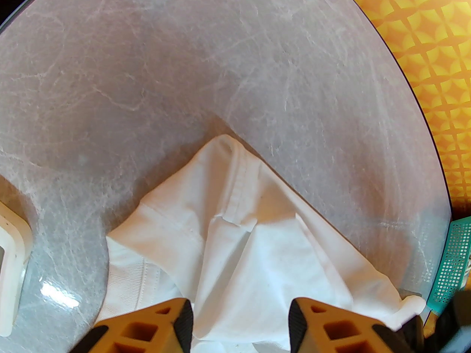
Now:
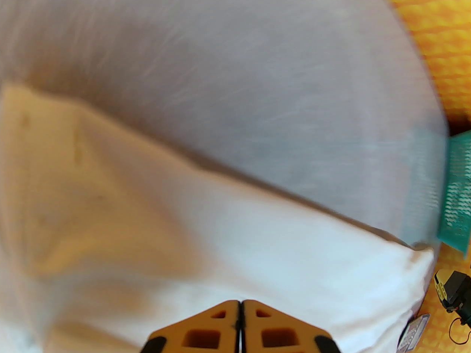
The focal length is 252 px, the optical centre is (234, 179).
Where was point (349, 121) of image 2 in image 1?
[378, 202]
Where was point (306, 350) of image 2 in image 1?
on the gripper
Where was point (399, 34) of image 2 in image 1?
[423, 136]
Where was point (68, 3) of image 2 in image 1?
[265, 99]
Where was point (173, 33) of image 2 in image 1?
[311, 140]
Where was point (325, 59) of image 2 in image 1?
[372, 163]
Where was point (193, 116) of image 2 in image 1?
[313, 188]
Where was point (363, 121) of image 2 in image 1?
[386, 204]
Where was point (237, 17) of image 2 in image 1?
[337, 134]
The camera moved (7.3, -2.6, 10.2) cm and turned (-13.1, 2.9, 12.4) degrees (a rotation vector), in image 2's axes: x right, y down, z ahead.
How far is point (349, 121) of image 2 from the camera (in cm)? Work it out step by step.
In image 1: (378, 202)
Lens distortion: too large to triangulate
Estimated depth ≈ 18.0 cm
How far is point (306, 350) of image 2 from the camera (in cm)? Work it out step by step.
In image 1: it moves with the camera, so can't triangulate
Estimated depth ≈ 5.3 cm
